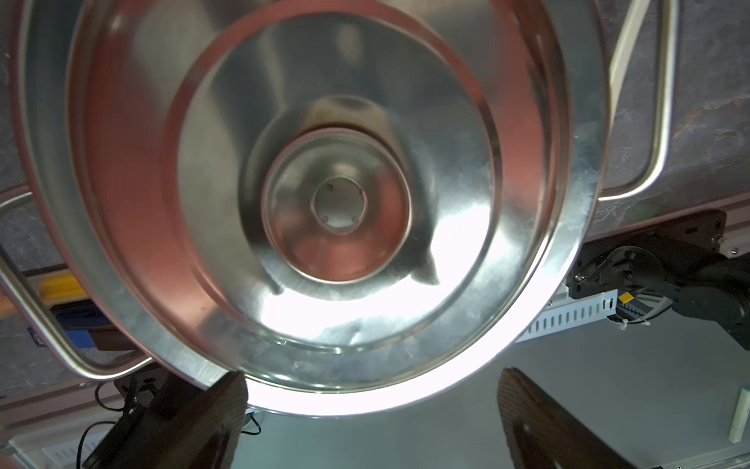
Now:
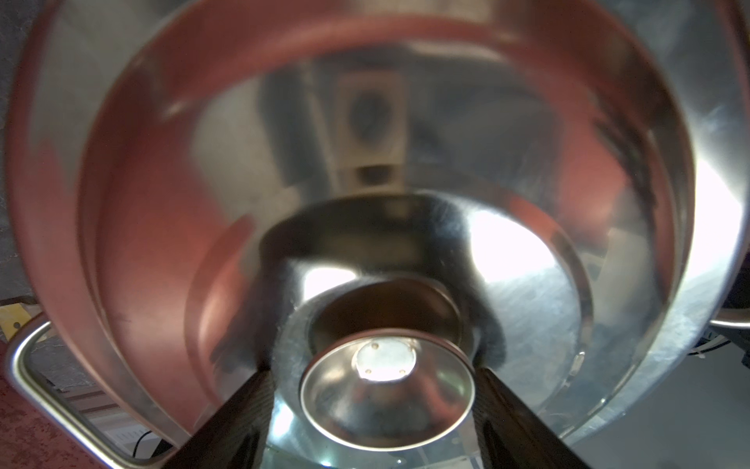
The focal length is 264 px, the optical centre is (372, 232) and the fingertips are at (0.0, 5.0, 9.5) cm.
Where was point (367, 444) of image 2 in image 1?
[338, 279]
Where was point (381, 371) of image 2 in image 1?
[337, 219]
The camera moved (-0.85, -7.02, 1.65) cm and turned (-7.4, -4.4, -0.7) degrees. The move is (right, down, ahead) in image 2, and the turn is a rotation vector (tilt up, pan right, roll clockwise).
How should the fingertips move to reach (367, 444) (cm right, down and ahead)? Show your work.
Match in image 1: (338, 279)
Lens distortion: small
Without the rotation = (338, 279) rotated by (7.4, 4.4, 0.7) degrees = (358, 244)
Shift in y = 244 - 444 = -200 px
Pixels from centre = 244 - 232 = 12 px
Depth = (focal length * move down - pixels from centre * move ahead) / shift = (264 * (-7.02) - 12 * 1.65) / (-200) = (-1853.28 - 19.8) / (-200) = -1873.08 / (-200) = 9.4 cm
Right of the camera: about -0.2 cm
Down from the camera: about 7.1 cm
From the fingertips = (right, down, depth) - fingertips = (-0.2, 7.1, 9.4) - (0.0, 5.0, 9.5) = (-0.2, 2.1, -0.1) cm
Between the fingers? maybe
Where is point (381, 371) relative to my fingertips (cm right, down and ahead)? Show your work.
Match in image 1: (337, 219)
Lens distortion: small
Without the rotation = (337, 219) rotated by (7.4, 4.4, 0.7) degrees = (357, 184)
Shift in y = 184 - 371 = -187 px
Pixels from centre = 184 - 232 = -48 px
Depth = (focal length * move down - pixels from centre * move ahead) / shift = (264 * (-7.02) - (-48) * 1.65) / (-187) = (-1853.28 - (-79.2)) / (-187) = -1774.08 / (-187) = 9.5 cm
Right of the camera: about 0.3 cm
Down from the camera: about 4.7 cm
From the fingertips = (right, down, depth) - fingertips = (0.3, 4.7, 9.5) - (0.0, 5.0, 9.5) = (0.3, -0.3, 0.0) cm
Between the fingers? yes
